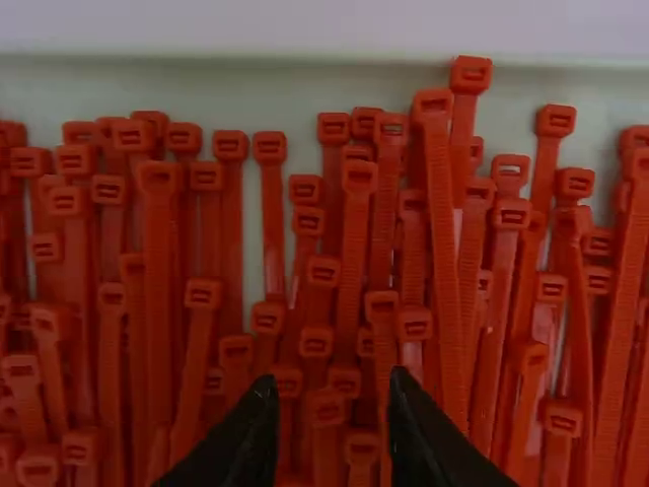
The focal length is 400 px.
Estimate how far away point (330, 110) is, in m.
0.112
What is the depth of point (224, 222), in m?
0.113
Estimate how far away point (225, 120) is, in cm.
11.3
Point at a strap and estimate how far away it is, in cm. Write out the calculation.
Location: (332, 124)
Edge pixels: (333, 113), (333, 255)
Apparent size = 255 - 113 = 142 px
True size ≈ 4.0 cm
Depth = focal length × true size / apparent size = 400 × 4.0 / 142 = 11.3 cm
